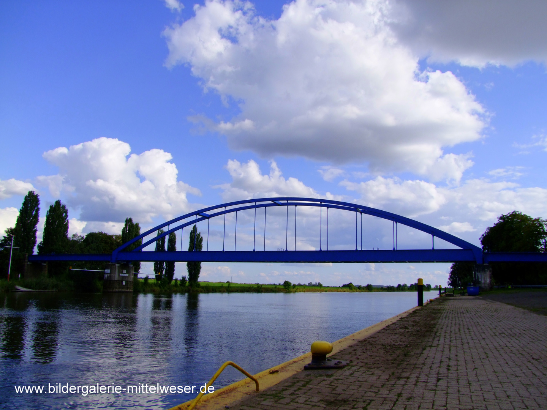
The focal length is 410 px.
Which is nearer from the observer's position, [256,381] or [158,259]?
[256,381]

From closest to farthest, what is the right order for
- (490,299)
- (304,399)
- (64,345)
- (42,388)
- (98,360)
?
(304,399) → (42,388) → (98,360) → (64,345) → (490,299)

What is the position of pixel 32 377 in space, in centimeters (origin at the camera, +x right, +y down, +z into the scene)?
(-529, 378, 891)

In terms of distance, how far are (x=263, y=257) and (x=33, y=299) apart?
25004mm

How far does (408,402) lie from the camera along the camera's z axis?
490cm

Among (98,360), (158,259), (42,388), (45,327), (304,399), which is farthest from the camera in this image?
(158,259)

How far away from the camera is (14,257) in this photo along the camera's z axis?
57781 millimetres

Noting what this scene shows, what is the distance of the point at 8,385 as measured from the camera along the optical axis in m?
8.21

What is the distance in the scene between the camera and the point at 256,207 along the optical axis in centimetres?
5941

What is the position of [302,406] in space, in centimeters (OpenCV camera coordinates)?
(34, 236, 477)

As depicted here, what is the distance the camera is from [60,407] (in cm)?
707

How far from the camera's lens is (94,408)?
6973mm

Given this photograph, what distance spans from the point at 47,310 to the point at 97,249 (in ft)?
174

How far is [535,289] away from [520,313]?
110 ft

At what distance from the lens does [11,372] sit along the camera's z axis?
924cm

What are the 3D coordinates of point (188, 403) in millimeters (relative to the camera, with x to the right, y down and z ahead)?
(-1057, 2465, 5039)

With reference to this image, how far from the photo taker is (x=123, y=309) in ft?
98.4

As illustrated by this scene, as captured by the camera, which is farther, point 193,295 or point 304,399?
point 193,295

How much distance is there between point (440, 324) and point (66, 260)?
57581 mm

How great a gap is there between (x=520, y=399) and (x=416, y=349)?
159 inches

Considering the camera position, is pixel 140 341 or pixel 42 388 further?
pixel 140 341

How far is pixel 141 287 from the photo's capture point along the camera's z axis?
66.1 metres

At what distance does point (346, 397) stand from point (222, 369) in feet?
5.31
